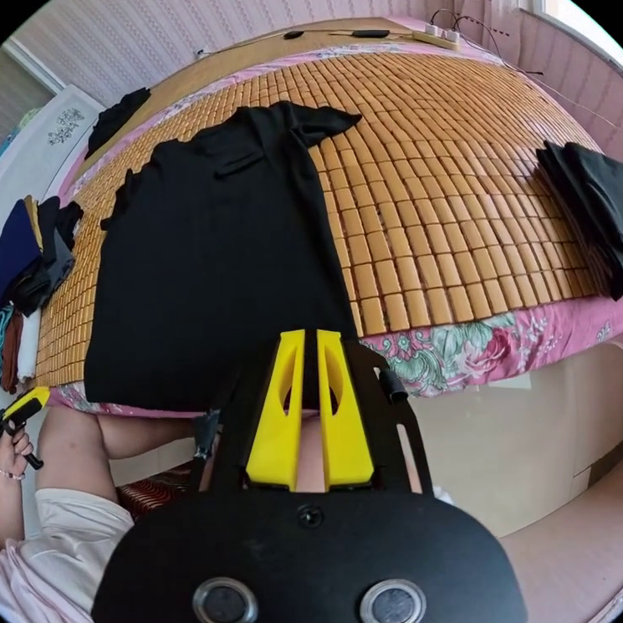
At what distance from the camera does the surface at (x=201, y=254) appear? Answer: 31.0cm
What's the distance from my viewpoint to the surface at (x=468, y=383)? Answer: 22.5cm
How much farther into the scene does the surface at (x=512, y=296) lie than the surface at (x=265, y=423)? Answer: 13.8cm
